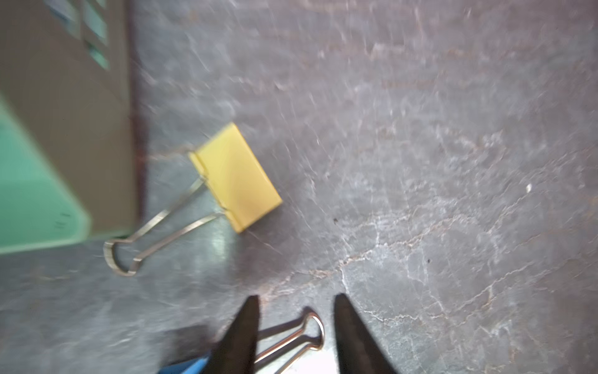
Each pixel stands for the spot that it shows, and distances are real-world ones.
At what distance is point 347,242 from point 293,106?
0.102 m

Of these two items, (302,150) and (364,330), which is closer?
(364,330)

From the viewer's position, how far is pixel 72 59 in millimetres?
85

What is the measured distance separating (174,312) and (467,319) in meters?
0.218

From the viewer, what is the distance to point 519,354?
0.179m

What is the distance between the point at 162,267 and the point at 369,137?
0.165m

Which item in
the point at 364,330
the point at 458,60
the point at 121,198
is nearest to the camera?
the point at 364,330

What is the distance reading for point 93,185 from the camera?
0.293ft

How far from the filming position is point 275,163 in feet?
0.484

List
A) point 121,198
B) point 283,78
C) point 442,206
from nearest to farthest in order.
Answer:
point 121,198 < point 283,78 < point 442,206

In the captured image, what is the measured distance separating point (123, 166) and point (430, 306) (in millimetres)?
227

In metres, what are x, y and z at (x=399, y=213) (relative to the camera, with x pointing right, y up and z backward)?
(0.082, -0.021, -0.167)

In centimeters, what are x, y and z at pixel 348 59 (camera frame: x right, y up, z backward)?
(4.2, 9.7, -17.3)

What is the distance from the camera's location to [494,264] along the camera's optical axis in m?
0.184

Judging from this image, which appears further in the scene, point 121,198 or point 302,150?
point 302,150

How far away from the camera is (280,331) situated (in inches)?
5.34

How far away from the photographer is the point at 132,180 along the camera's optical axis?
0.122 metres

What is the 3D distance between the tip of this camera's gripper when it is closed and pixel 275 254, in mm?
48

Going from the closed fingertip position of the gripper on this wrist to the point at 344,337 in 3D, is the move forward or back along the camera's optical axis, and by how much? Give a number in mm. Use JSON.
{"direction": "back", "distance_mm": 22}

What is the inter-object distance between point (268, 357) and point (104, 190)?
127mm

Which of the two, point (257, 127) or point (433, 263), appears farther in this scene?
point (433, 263)

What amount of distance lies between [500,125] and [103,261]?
1.099 feet

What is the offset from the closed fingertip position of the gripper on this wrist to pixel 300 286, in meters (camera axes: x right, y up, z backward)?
(0.002, -0.014, -0.047)

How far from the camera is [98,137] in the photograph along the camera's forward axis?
0.314ft

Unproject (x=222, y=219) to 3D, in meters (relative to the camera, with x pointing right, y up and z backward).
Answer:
(-0.048, -0.021, -0.135)

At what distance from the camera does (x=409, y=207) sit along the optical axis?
0.557 ft

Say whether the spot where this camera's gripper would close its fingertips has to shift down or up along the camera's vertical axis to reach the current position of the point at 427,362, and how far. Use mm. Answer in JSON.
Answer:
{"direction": "down", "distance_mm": 75}
